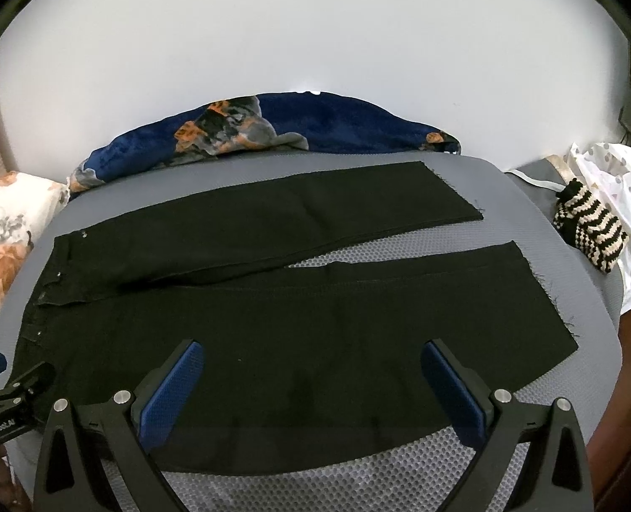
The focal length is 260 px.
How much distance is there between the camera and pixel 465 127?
1.786ft

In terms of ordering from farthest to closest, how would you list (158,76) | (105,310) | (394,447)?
(158,76) → (105,310) → (394,447)

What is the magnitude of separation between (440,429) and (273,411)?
0.135 meters

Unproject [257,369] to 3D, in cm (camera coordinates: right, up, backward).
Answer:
(-4.8, -9.3, -19.5)

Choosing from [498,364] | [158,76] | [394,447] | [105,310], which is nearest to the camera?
[394,447]

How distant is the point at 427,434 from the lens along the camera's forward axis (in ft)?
0.499

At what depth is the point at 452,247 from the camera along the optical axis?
30.8cm

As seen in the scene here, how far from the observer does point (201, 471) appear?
126mm

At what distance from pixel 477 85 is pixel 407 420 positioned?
2.430 feet

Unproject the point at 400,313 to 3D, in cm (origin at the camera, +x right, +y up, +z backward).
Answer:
(8.2, -5.5, -23.3)

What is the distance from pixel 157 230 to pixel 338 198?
0.262 metres

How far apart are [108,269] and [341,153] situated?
46.3 cm

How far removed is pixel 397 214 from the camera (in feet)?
1.156

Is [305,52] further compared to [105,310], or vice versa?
[305,52]

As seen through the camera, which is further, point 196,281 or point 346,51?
point 346,51

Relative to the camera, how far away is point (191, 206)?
0.351 metres

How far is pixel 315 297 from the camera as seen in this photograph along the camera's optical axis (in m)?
0.246

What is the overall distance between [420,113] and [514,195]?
296mm

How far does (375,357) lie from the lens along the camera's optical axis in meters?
0.202

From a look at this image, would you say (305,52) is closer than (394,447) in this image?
No

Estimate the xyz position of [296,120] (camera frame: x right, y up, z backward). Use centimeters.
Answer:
(-3.7, 26.8, -46.0)

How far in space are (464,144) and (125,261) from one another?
780 millimetres

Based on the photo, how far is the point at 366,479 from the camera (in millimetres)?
132
